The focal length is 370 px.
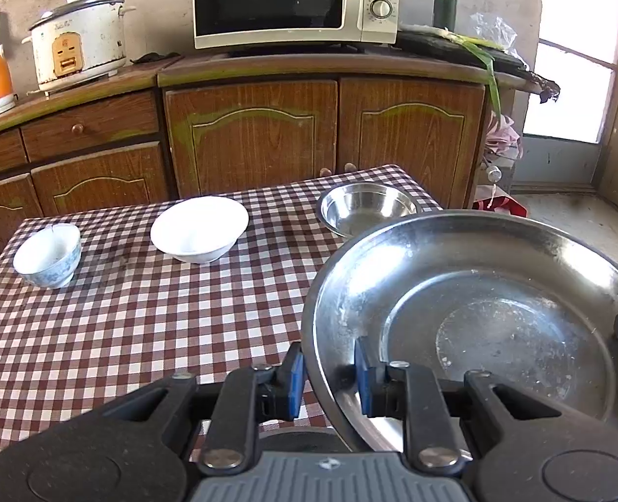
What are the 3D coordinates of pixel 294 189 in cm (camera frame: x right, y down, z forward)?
(-3.0, -12.7, 74.4)

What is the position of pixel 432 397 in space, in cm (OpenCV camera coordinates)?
(2.9, 3.5, 7.8)

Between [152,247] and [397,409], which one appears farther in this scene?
[152,247]

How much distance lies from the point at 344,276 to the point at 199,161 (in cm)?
68.3

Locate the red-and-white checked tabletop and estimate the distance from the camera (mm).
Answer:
(138, 324), 441 mm

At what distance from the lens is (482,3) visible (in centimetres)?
103.2

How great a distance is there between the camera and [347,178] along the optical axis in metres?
0.783

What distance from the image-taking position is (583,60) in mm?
1362

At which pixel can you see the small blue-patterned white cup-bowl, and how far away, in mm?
(46, 254), 512 mm

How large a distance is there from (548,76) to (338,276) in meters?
1.951

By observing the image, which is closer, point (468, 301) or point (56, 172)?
point (468, 301)

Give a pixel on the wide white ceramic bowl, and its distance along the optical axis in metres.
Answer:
(198, 227), 0.581 metres

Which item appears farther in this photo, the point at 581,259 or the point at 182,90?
the point at 182,90

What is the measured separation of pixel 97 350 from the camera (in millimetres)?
406

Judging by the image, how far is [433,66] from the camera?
0.715 m

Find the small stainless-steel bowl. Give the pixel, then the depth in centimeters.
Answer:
[367, 208], 62.4 centimeters

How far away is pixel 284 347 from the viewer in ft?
1.367

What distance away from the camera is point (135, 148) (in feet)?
2.439

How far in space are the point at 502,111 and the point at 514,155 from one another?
32.1 centimetres

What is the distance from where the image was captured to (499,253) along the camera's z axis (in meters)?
0.212

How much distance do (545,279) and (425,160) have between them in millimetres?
717
